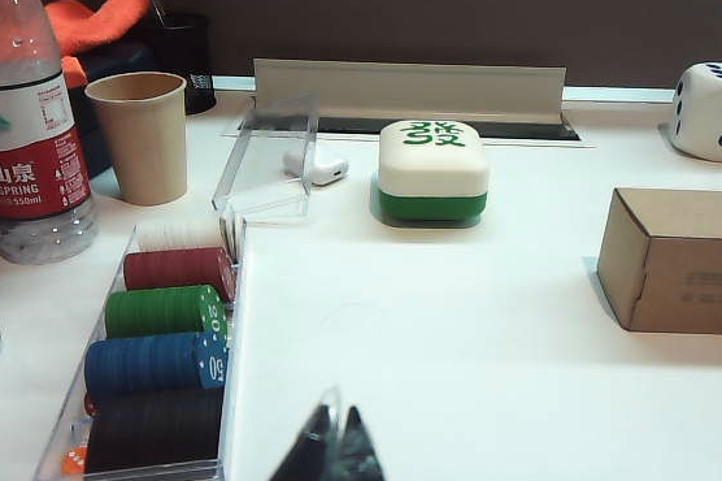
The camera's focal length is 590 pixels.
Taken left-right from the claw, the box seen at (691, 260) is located 179 mm to the right.
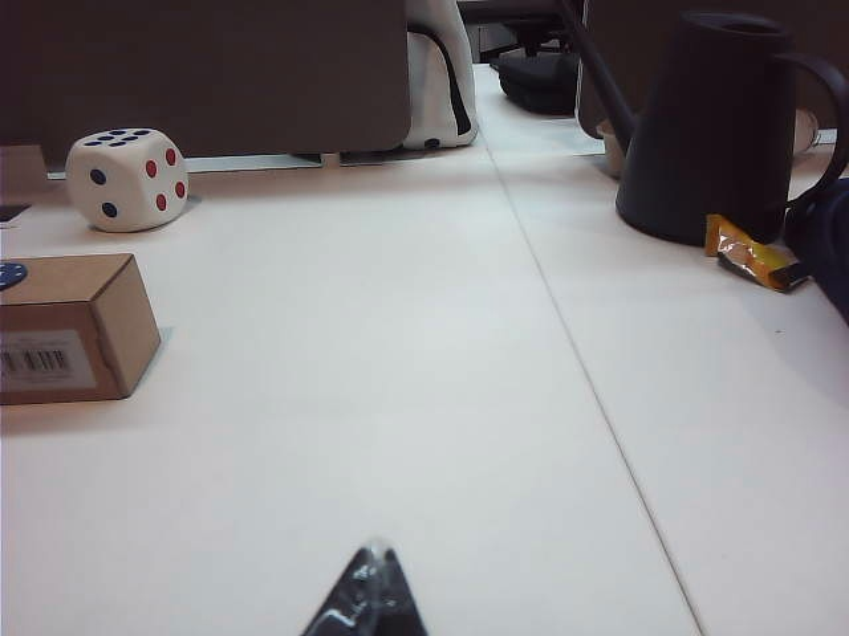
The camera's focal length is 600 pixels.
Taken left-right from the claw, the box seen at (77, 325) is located 193 mm to the left.
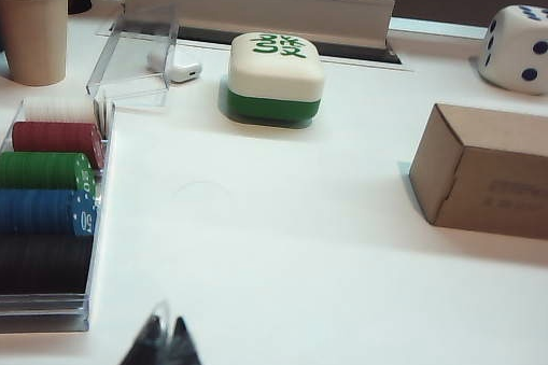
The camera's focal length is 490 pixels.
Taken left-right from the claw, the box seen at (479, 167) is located 185 mm to the right.
